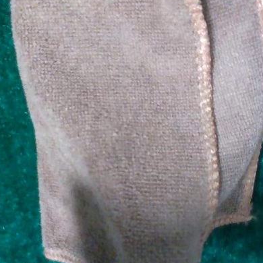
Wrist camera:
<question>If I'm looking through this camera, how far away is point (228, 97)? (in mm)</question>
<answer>158 millimetres</answer>
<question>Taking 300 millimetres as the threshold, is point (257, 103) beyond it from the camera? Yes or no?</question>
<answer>no</answer>
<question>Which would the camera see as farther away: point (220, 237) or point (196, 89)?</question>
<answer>point (220, 237)</answer>
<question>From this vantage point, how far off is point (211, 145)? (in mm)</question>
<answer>155 millimetres</answer>
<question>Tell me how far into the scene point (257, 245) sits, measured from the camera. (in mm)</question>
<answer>197 millimetres</answer>
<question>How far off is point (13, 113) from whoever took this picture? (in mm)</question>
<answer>184 millimetres</answer>
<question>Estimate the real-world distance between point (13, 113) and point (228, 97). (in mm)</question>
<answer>94 millimetres</answer>
